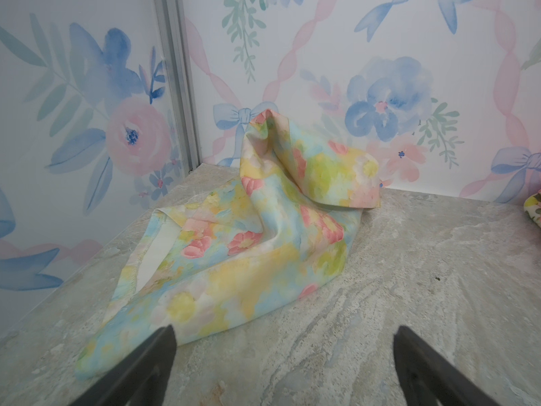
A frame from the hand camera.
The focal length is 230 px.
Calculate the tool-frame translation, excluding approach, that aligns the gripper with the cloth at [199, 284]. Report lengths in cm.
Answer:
The sideways and vertical offset from the gripper's axis to the cloth at [199, 284] is 6.6 cm to the left and 4.6 cm down.
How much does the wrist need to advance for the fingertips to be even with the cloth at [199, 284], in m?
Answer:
0.078 m ahead.
